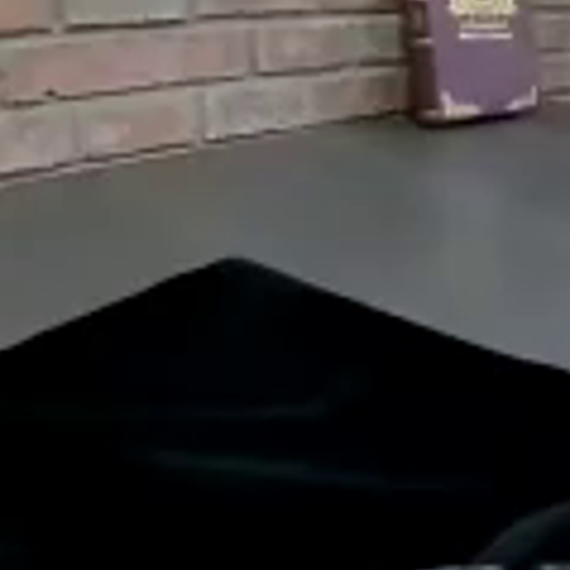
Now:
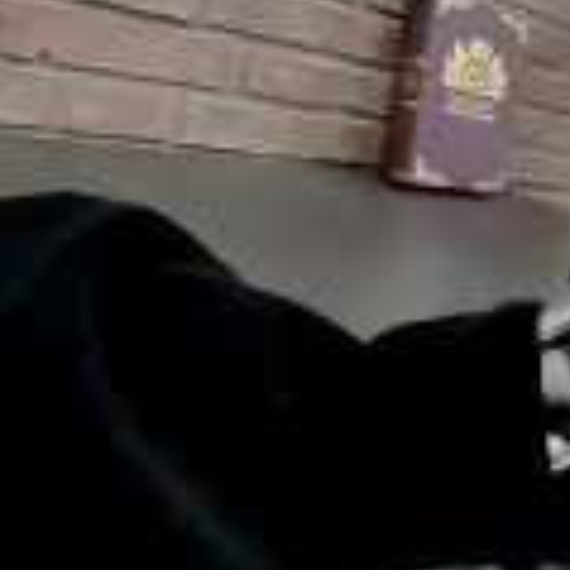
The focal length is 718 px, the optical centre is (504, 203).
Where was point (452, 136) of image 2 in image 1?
[473, 63]
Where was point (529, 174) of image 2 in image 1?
[562, 80]
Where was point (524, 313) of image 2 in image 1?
moved
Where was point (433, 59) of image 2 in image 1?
out of view
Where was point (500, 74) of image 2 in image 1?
out of view
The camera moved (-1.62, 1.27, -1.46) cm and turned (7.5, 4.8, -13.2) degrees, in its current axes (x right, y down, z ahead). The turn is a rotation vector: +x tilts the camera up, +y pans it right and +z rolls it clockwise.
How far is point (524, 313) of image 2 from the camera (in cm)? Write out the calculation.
In image 1: it moved, so can't triangulate
Estimated depth ≈ 16.3 cm
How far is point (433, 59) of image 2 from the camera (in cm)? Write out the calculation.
In image 1: out of view, so can't triangulate
Estimated depth ≈ 79.4 cm
